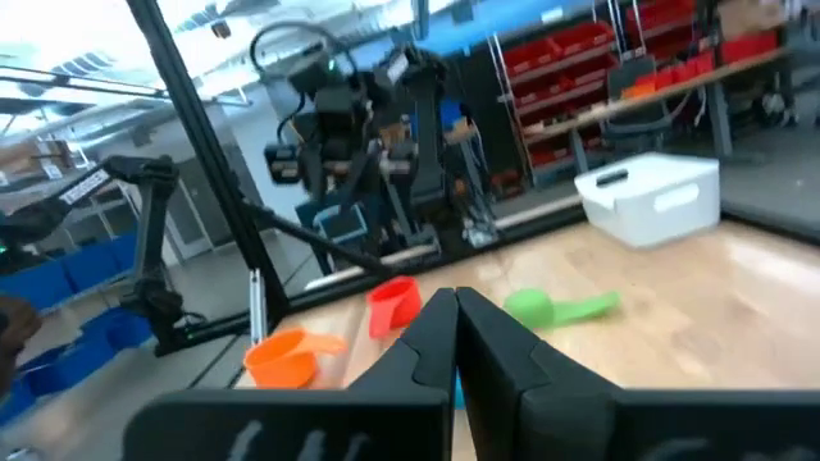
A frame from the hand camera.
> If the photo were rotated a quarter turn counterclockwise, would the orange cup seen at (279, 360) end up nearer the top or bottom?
Bottom
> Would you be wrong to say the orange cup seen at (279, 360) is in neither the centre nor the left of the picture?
Yes
